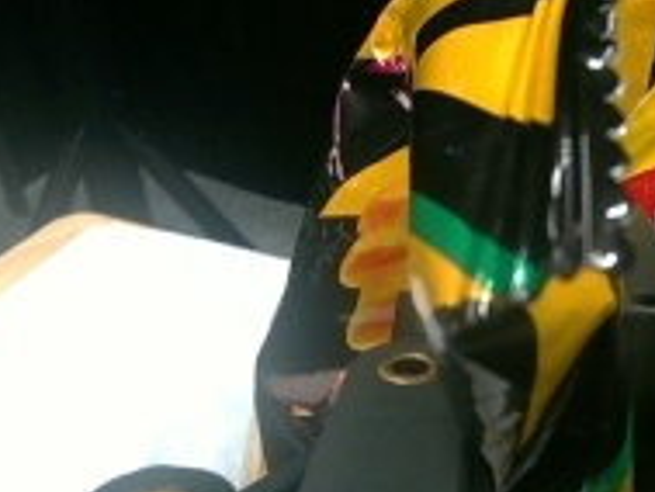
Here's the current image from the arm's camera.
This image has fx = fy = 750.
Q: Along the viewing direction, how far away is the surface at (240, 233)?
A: About 165.1 cm from the camera.
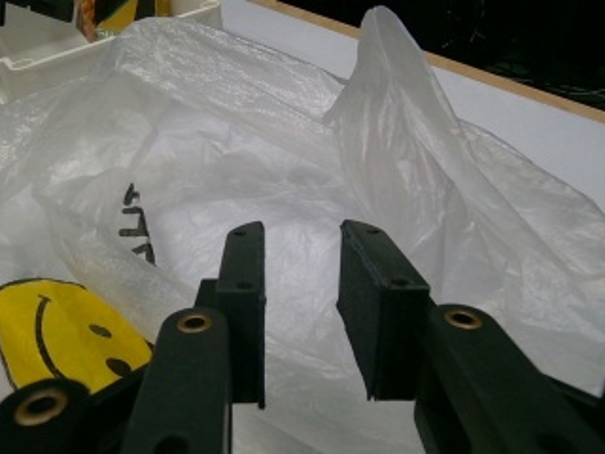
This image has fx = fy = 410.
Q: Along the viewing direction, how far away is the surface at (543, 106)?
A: About 38.1 cm from the camera.
